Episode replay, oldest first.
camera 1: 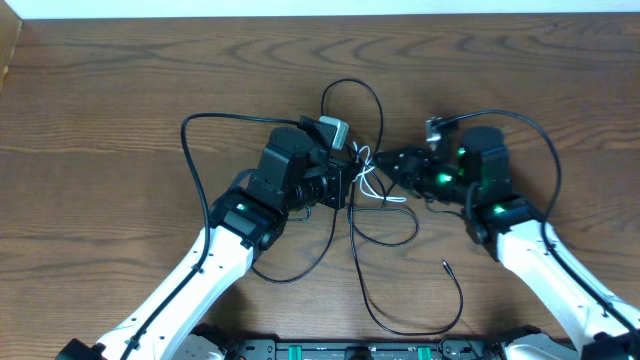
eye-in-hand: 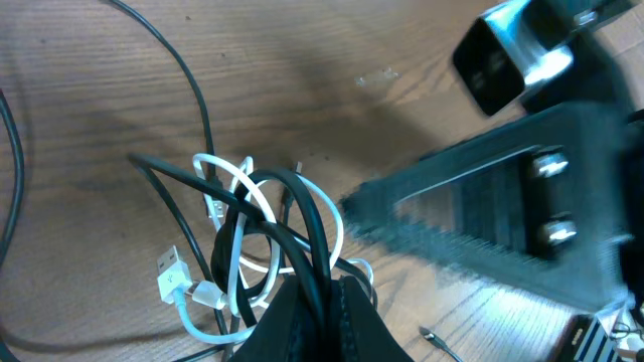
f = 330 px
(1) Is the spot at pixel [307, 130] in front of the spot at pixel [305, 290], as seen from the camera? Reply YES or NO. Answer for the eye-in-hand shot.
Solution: NO.
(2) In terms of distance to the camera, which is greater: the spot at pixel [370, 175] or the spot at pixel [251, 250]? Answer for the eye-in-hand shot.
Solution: The spot at pixel [370, 175].
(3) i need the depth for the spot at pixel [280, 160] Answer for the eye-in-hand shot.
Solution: Around 31.8 cm.
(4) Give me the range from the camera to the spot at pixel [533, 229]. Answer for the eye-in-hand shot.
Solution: Around 10.1 cm.
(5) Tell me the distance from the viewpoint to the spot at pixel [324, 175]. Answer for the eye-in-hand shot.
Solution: Around 33.8 cm.
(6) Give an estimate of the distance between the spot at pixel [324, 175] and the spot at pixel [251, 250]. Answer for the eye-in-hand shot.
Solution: Around 11.0 cm.
